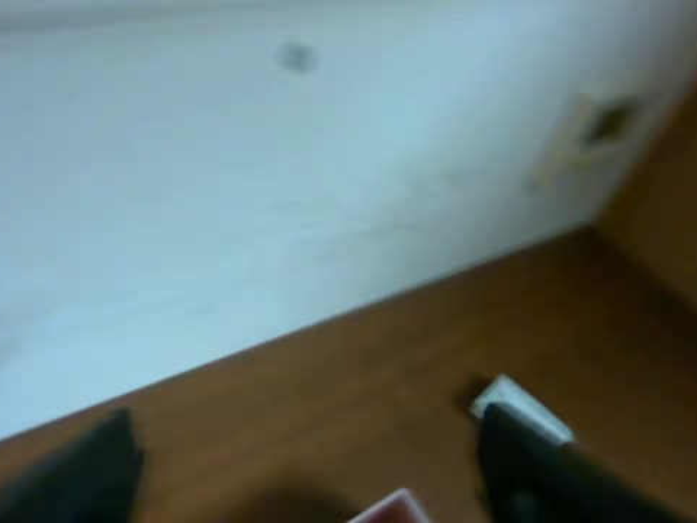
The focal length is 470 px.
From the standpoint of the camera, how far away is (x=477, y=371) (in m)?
0.57

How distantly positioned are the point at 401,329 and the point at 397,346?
27 mm

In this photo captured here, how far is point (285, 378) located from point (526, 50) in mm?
399

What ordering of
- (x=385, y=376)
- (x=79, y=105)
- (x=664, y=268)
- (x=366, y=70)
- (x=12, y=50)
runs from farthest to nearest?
(x=664, y=268)
(x=385, y=376)
(x=366, y=70)
(x=79, y=105)
(x=12, y=50)

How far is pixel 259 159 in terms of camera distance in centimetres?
35.5

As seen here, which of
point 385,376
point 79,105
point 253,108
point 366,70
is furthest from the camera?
point 385,376

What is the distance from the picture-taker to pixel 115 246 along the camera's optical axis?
34.2cm

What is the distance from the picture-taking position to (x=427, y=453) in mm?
485

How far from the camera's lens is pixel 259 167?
36.1 centimetres

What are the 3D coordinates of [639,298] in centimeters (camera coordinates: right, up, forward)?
(41.3, -5.3, 69.9)

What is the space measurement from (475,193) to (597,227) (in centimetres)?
35.9

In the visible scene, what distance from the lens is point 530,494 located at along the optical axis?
0.08m

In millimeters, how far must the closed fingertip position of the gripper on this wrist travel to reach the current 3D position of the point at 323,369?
447

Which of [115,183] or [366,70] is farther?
[366,70]

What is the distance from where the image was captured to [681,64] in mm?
595

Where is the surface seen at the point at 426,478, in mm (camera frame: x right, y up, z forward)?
(75, -213, 467)

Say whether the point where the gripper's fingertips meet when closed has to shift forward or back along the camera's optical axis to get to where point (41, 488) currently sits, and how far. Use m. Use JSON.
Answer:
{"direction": "back", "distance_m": 0.035}

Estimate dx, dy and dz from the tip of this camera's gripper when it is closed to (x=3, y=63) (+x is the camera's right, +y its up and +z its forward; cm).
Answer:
(-16.7, 13.5, 13.1)

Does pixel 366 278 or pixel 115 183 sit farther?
pixel 366 278

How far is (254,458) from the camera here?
17.78 inches

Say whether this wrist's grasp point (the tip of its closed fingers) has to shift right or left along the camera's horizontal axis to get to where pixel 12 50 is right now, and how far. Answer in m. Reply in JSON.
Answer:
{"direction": "left", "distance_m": 0.161}

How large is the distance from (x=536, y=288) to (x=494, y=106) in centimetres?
31.1

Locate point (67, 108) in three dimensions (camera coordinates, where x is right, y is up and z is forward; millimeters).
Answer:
(-160, 88, 256)

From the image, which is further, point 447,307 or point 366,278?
point 447,307

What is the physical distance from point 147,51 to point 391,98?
19.4 centimetres

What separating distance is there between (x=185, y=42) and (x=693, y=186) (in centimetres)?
70.3

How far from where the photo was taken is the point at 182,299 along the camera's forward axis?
1.388 ft
